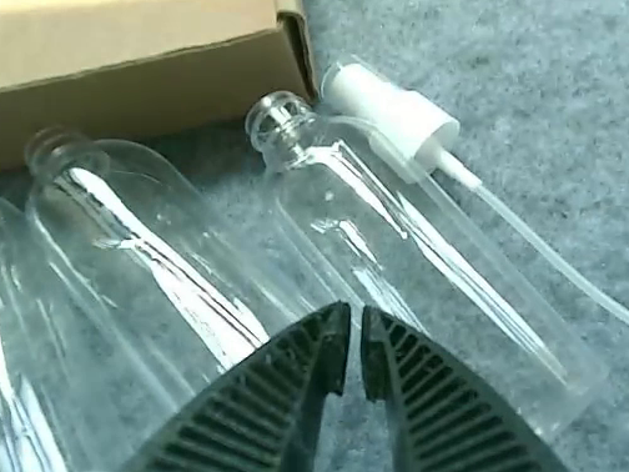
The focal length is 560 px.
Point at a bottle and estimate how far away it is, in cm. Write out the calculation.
Location: (390, 242)
Edge pixels: (249, 114), (577, 412)
Apparent size = sqrt((577 - 249)**2 + (412 - 114)**2) = 443 px
Physical size ~ 12.7 cm
Distance = focal length * physical size / apparent size = 560 * 12.7 / 443 = 16.1 cm
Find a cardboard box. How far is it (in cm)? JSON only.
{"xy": [132, 24], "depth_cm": 20.1}
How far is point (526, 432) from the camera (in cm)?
8.9
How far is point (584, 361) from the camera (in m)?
0.151
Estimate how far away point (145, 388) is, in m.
0.156
